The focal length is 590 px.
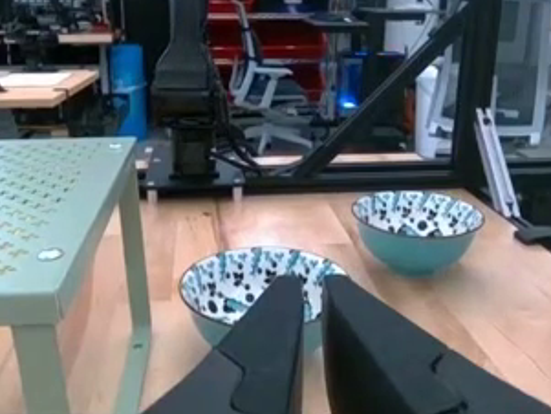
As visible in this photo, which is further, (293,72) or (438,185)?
(293,72)

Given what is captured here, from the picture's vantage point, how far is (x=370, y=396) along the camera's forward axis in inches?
3.02

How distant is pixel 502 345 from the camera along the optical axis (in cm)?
44.7

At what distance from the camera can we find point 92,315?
480 mm

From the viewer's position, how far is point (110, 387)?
394 mm

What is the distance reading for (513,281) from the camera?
54.7cm

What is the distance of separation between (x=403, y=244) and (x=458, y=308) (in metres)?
0.069

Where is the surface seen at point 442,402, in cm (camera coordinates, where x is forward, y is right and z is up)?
(6.3, 1.8, -2.1)

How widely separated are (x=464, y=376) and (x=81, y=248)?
7.65 inches

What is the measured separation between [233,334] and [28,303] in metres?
0.141

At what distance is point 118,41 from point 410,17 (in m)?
1.875

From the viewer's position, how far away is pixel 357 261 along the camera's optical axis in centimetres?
58.2

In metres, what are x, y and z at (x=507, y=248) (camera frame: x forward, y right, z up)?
(0.615, 0.239, -0.042)

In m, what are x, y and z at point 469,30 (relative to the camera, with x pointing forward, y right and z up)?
(0.762, 0.248, 0.227)

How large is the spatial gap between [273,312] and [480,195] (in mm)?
741

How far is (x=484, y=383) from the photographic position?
0.067 m

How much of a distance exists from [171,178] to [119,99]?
3526 millimetres

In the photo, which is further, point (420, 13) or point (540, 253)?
point (420, 13)

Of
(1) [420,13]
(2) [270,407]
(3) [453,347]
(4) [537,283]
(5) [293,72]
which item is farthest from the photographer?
(5) [293,72]

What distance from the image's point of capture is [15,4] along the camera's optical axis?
4504 mm

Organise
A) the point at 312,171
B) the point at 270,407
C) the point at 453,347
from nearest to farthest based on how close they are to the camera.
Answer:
the point at 270,407 → the point at 453,347 → the point at 312,171

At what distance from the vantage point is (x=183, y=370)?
16.25 inches
